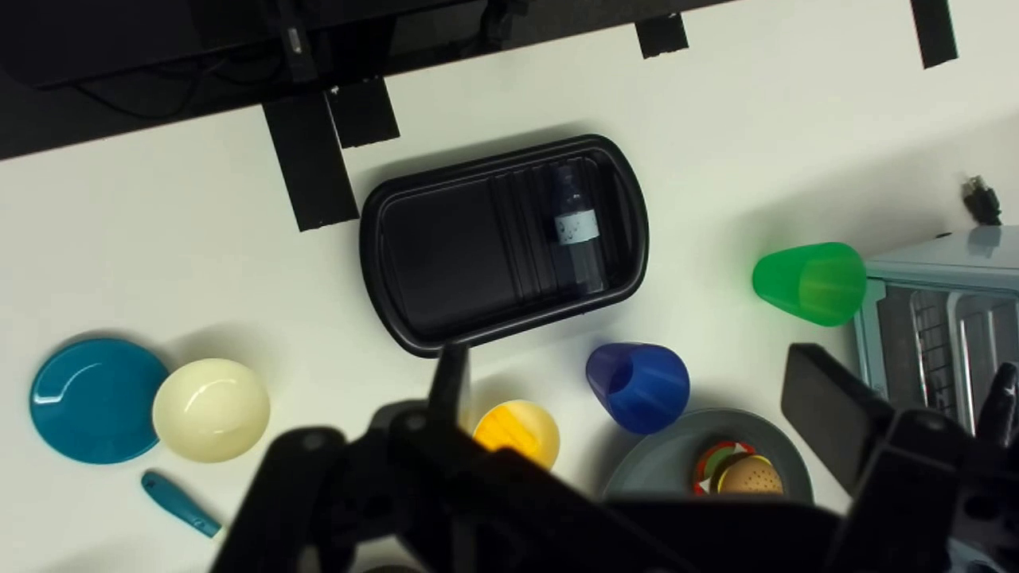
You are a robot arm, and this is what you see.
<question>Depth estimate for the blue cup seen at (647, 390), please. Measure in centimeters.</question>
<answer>48.7 centimeters</answer>
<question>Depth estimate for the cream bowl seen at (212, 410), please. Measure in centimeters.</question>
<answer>46.8 centimeters</answer>
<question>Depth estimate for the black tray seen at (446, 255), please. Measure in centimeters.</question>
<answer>51.5 centimeters</answer>
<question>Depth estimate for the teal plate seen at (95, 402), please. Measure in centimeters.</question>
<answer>45.2 centimeters</answer>
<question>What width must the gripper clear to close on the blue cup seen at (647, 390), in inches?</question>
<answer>3.0 inches</answer>
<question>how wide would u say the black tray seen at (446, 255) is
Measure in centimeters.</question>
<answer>15.3 centimeters</answer>
